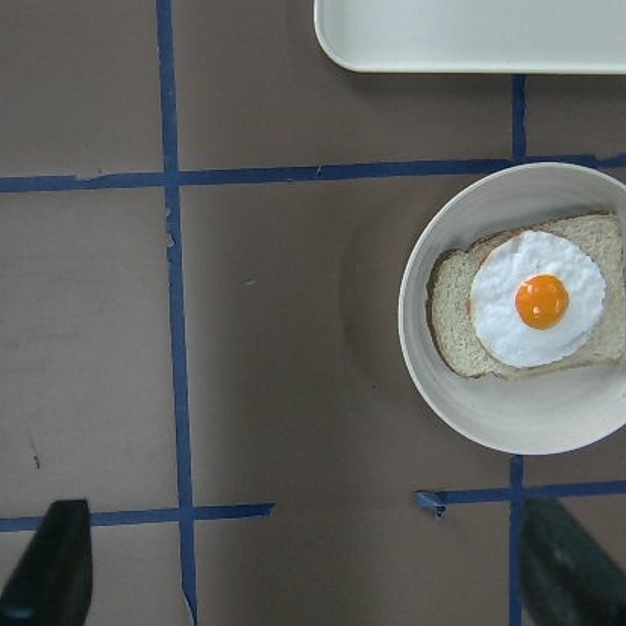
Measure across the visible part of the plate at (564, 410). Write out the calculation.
Actual size ≈ 19.9 cm
Opposite edges: (542, 164), (542, 453)
Size in the image = 453 - 164 = 289 px
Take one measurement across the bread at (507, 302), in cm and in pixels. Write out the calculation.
Actual size ≈ 13.7 cm
Opposite edges: (427, 314), (625, 286)
Size in the image = √((625 - 427)² + (314 - 286)²) = 200 px
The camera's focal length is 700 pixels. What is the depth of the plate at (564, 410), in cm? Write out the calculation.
Distance = focal length × actual size / size in the image = 700 × 19.9 / 289 = 48.2 cm
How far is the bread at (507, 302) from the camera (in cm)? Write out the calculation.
Distance = focal length × actual size / size in the image = 700 × 13.7 / 200 = 48.0 cm
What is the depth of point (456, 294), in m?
0.476
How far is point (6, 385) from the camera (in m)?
0.487
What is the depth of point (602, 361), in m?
0.488
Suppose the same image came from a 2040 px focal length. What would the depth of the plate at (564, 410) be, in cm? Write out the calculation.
Distance = focal length × actual size / size in the image = 2040 × 19.9 / 289 = 140.5 cm
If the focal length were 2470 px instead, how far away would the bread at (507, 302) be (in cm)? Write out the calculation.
Distance = focal length × actual size / size in the image = 2470 × 13.7 / 200 = 169.2 cm
